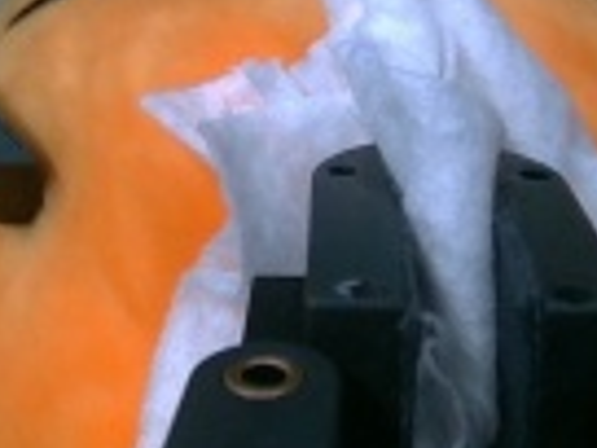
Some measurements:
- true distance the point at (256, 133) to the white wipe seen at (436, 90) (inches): 0.8
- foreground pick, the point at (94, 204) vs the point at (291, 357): point at (291, 357)
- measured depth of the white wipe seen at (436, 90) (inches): 3.9
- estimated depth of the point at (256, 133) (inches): 4.2
